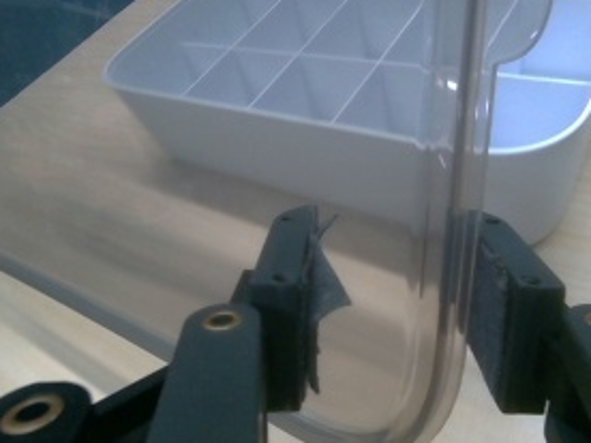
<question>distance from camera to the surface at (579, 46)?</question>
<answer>26.9 cm.</answer>
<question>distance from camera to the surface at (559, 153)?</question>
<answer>17.9 cm.</answer>
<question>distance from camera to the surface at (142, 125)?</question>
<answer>19.0 cm.</answer>
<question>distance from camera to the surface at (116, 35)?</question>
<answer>18.8 cm.</answer>
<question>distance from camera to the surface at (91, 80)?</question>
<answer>20.0 cm.</answer>
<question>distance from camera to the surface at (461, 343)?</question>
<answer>9.2 cm.</answer>
